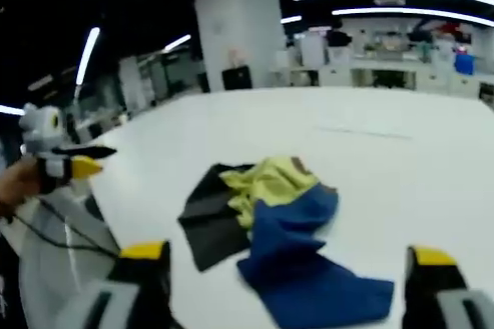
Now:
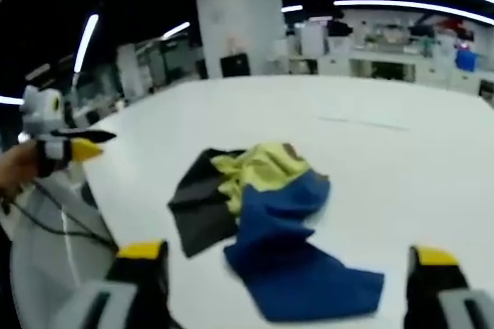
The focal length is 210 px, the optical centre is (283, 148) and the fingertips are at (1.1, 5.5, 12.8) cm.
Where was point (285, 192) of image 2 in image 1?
[295, 205]
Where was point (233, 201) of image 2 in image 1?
[245, 216]
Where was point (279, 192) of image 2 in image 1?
[289, 206]
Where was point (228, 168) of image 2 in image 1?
[237, 183]
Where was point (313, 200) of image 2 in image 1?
[322, 213]
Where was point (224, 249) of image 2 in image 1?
[238, 263]
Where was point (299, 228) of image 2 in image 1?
[310, 240]
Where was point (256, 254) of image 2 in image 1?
[268, 266]
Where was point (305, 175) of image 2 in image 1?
[313, 188]
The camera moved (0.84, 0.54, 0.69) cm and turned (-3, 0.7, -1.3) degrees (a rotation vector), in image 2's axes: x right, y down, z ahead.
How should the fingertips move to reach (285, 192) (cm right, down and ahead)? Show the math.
Same point in image 1: (295, 205)
Lens distortion: small
With the camera's turn undone = (295, 205) rotated by (3, -0.7, 1.3) degrees = (291, 194)
Parallax in x = 291 - 285 = 6 px, too small to triangulate
Depth ≈ 29.7 cm
Right of the camera = (x - centre x) * depth / focal length = (285 - 283) * 29.7 / 210 = 0.3 cm
Down from the camera = (y - centre y) * depth / focal length = (192 - 148) * 29.7 / 210 = 6.2 cm
Offset = (right, down, depth) - fingertips = (0.3, 6.2, 29.7) - (1.1, 5.5, 12.8) = (-0.8, 0.7, 16.9) cm
Would the fingertips close on that exact spot? no
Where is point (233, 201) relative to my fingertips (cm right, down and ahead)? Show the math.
Same point in image 1: (245, 216)
Lens distortion: small
With the camera's turn undone = (245, 216) rotated by (3, -0.7, 1.3) degrees = (242, 203)
Parallax in x = 242 - 233 = 9 px, too small to triangulate
Depth ≈ 28.4 cm
Right of the camera ≈ -7.0 cm
Down from the camera ≈ 7.5 cm
Offset = (right, down, depth) - fingertips = (-7.0, 7.5, 28.4) - (1.1, 5.5, 12.8) = (-8.1, 2.0, 15.6) cm
Would the fingertips close on that exact spot? no
